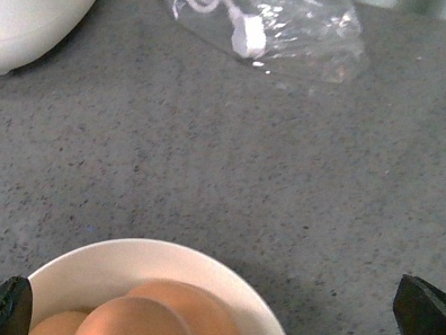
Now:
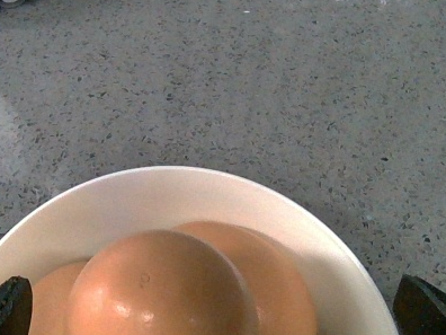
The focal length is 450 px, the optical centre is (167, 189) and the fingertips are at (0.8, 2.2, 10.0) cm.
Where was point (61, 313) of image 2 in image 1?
out of view
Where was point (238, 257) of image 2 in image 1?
[187, 312]
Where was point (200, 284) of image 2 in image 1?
out of view
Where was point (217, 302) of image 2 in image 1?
out of view
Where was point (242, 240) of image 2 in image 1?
[191, 297]
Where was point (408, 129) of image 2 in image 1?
[325, 203]
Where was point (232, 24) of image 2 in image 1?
[190, 105]
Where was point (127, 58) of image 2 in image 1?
[102, 132]
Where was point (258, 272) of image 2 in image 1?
[202, 322]
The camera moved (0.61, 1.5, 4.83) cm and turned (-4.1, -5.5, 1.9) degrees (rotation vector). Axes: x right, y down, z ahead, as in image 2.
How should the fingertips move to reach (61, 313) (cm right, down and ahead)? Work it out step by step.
Same point in image 1: out of view, so can't triangulate
Depth ≈ 12.2 cm
Right of the camera = (x - centre x) · depth / focal length = (61 - 167) · 12.2 / 450 = -2.9 cm
Down from the camera = (y - centre y) · depth / focal length = (313 - 189) · 12.2 / 450 = 3.4 cm
Offset = (right, down, depth) - fingertips = (-2.9, 3.4, 12.2) - (0.8, 2.2, 10.0) = (-3.7, 1.2, 2.2) cm
Would the fingertips close on that exact spot? no
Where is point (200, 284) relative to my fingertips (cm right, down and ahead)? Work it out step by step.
Same point in image 1: out of view, so can't triangulate
Depth ≈ 8.7 cm
Right of the camera = (x - centre x) · depth / focal length = (200 - 167) · 8.7 / 450 = 0.6 cm
Down from the camera = (y - centre y) · depth / focal length = (284 - 189) · 8.7 / 450 = 1.8 cm
Offset = (right, down, depth) - fingertips = (0.6, 1.8, 8.7) - (0.8, 2.2, 10.0) = (-0.2, -0.4, -1.3) cm
Would the fingertips close on that exact spot? maybe
